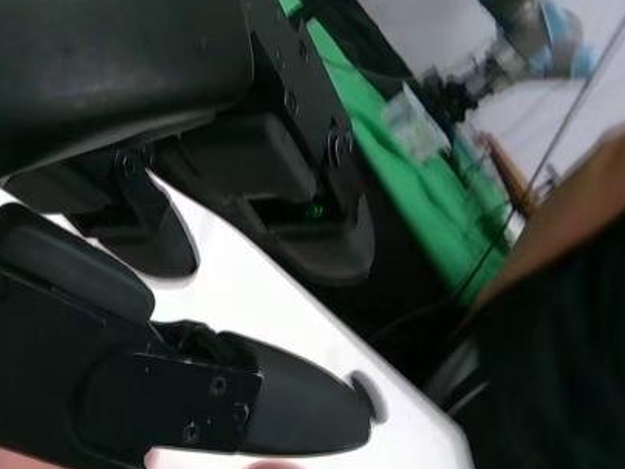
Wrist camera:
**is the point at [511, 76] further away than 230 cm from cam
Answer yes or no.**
No

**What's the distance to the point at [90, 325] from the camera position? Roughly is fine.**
That's 9 cm.

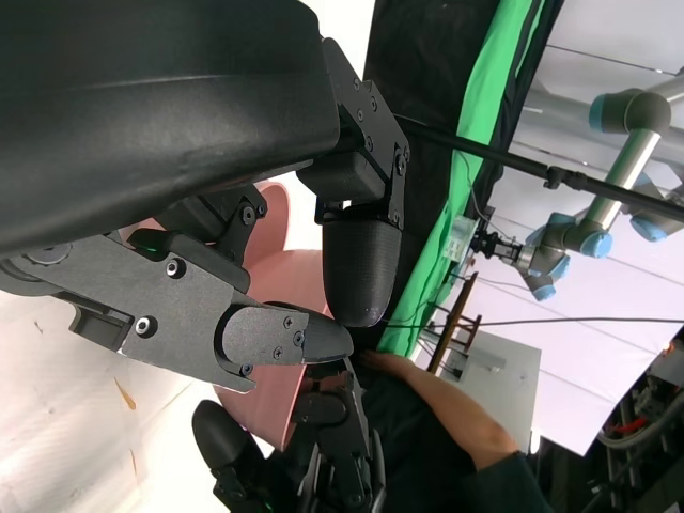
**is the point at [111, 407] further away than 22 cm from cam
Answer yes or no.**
Yes

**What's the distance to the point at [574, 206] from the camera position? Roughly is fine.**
That's 180 cm.

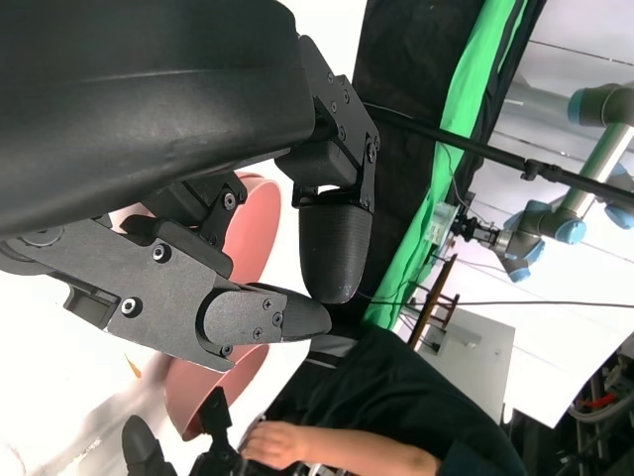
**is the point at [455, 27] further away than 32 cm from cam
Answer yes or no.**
Yes

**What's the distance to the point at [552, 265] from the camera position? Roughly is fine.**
That's 186 cm.

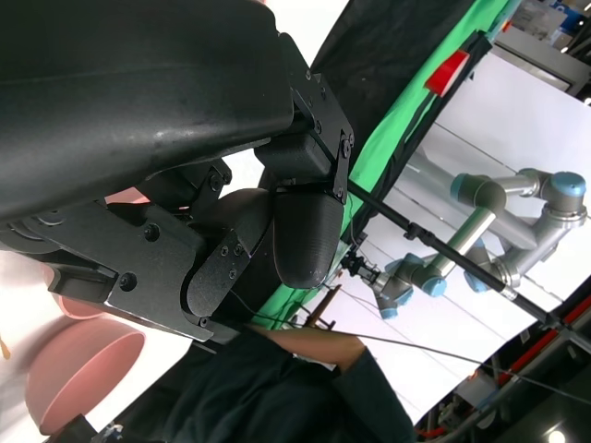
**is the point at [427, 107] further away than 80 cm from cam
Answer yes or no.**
Yes

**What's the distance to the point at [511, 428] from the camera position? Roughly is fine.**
That's 362 cm.

